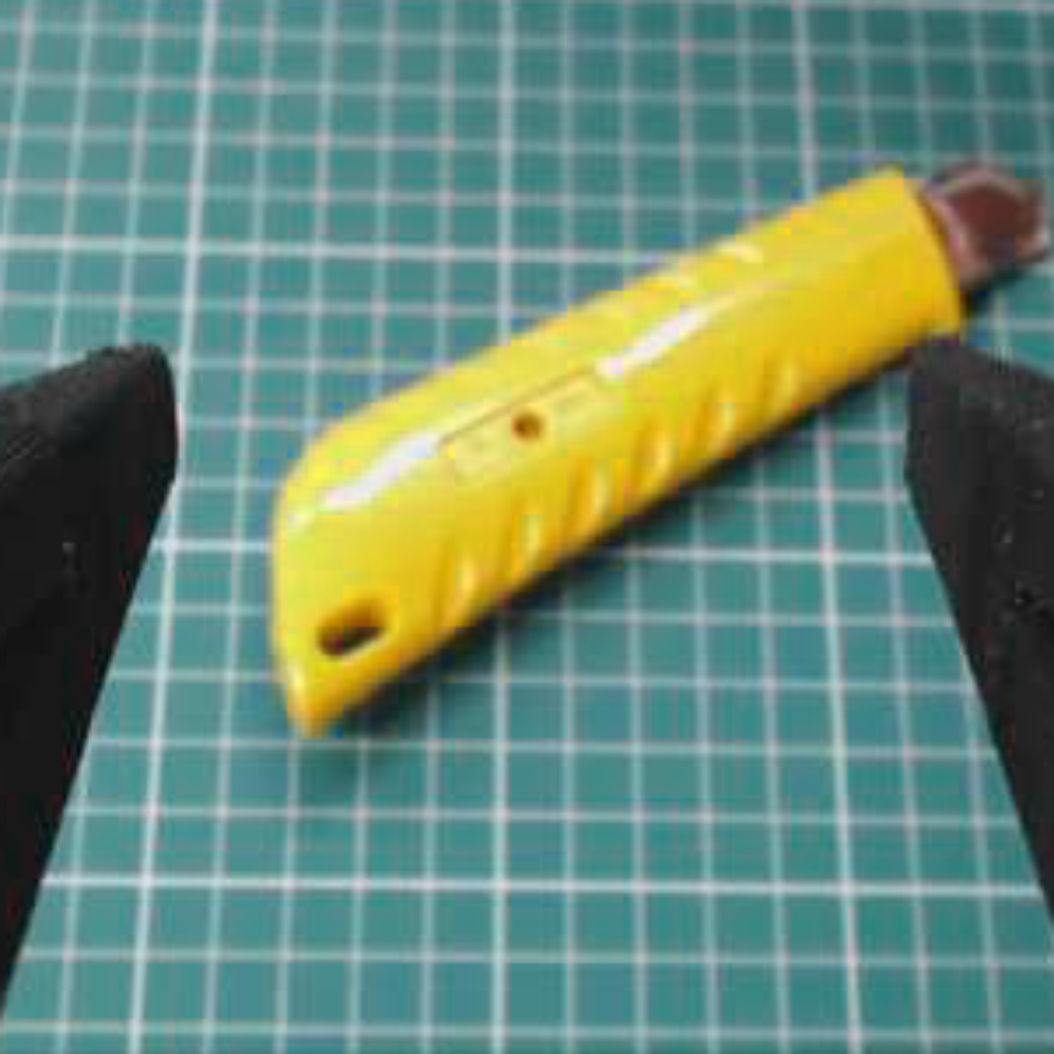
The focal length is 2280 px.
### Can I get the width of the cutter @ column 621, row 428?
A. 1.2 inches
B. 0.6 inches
A

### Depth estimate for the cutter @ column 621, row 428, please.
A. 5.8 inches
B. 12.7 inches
B

